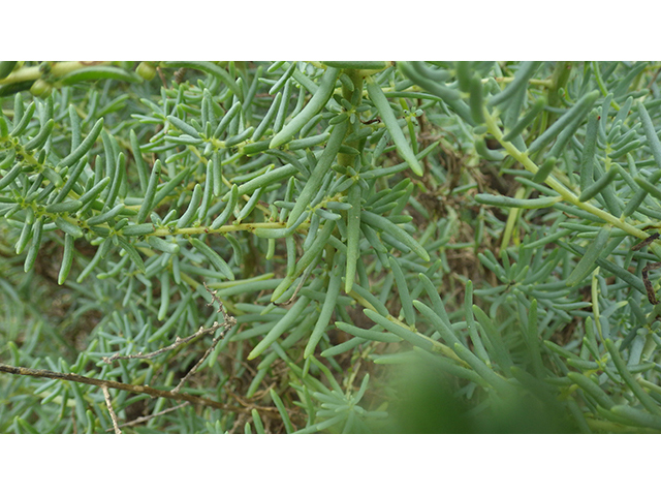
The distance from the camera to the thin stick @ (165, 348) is 7.8 inches.
